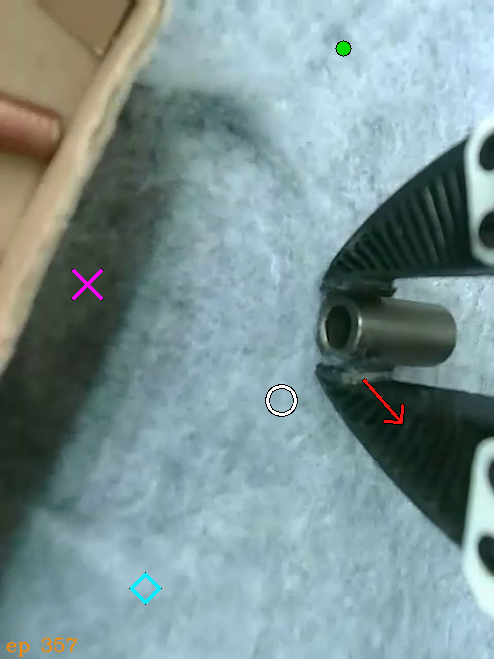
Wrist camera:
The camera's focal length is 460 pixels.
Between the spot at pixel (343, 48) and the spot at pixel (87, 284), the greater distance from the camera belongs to the spot at pixel (343, 48).
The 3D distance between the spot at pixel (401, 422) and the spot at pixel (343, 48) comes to 0.090 meters.
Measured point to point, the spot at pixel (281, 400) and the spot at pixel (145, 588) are 0.050 meters apart.
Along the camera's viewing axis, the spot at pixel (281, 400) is 0.114 meters out.
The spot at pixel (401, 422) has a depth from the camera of 0.092 meters.
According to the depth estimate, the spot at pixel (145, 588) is 0.100 meters from the camera.
